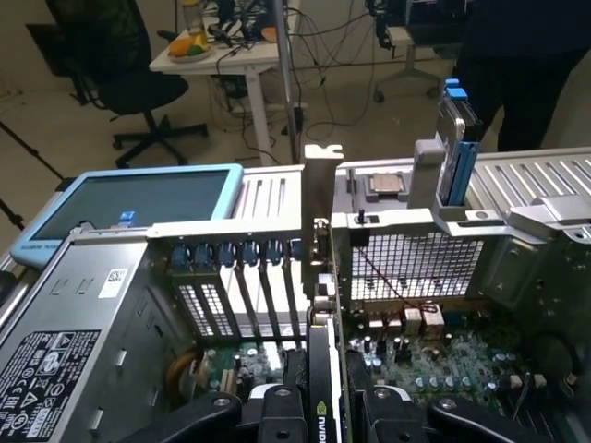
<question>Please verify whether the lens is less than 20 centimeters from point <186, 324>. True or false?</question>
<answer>false</answer>
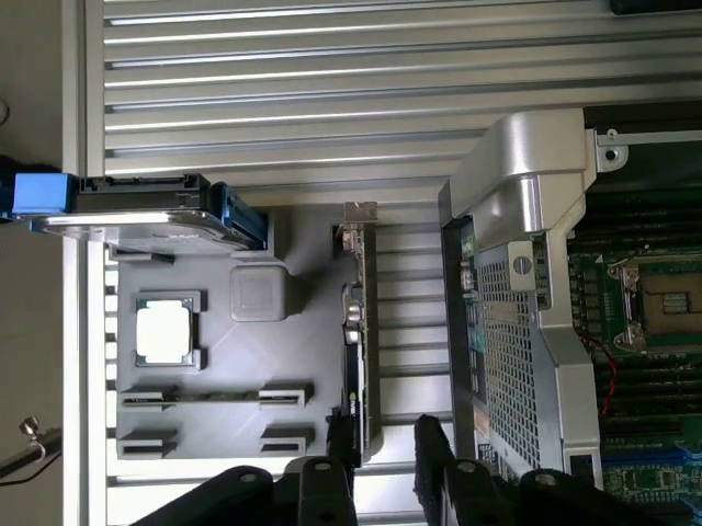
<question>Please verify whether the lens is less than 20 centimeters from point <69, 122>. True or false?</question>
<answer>false</answer>
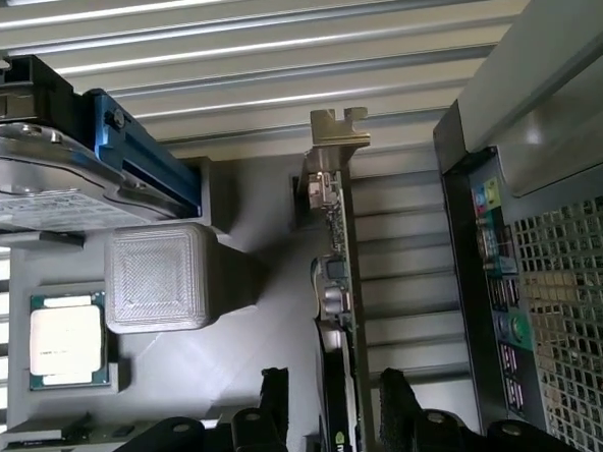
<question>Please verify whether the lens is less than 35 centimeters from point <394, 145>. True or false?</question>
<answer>true</answer>
